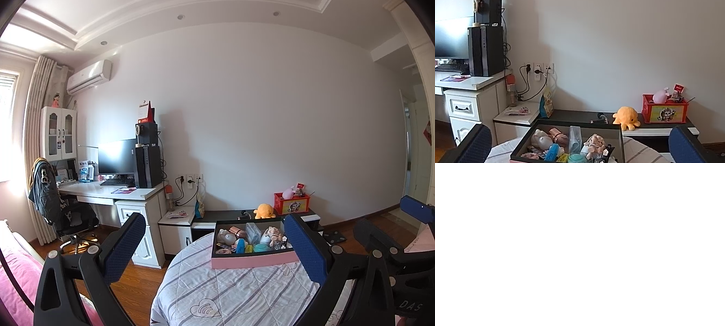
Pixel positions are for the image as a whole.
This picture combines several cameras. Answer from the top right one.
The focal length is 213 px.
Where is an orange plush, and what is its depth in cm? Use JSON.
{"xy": [625, 116], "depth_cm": 138.5}
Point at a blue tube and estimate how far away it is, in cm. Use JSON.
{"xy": [553, 152], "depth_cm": 52.2}
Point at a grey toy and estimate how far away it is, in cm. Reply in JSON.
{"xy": [539, 139], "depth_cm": 57.7}
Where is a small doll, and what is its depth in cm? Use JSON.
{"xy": [595, 143], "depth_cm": 51.0}
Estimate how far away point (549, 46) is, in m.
1.67
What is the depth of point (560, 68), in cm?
168.4
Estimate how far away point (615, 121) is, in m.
1.43
